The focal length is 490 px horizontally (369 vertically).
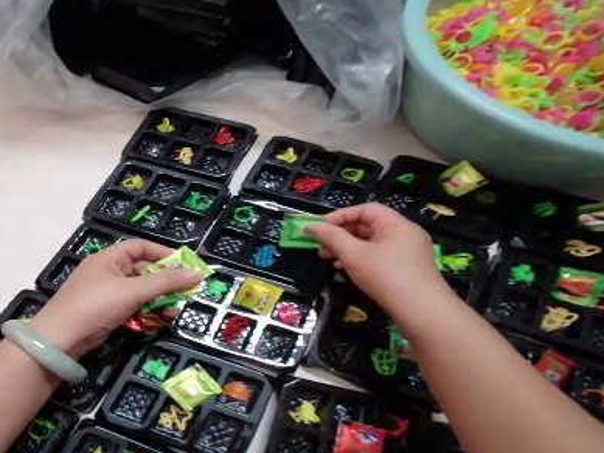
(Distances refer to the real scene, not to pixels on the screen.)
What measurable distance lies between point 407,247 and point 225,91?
0.984 feet

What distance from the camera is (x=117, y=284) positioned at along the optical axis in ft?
0.974

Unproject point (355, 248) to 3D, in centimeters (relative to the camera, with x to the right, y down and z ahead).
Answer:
(3.4, 2.2, 38.3)

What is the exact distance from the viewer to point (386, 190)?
52.8 centimetres

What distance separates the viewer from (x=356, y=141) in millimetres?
566

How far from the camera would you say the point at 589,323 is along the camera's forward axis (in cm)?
49.8

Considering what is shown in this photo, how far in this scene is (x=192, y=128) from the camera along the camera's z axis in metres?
0.525

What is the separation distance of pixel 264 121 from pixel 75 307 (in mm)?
356

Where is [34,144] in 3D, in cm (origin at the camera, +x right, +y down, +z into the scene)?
(-26.3, -11.6, 46.3)

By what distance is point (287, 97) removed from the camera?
0.536 m

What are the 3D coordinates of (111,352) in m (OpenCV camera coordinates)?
(-0.147, 0.133, 0.363)

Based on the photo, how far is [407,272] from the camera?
36.5cm

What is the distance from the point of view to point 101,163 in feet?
1.523

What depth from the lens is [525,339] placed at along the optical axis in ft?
1.568
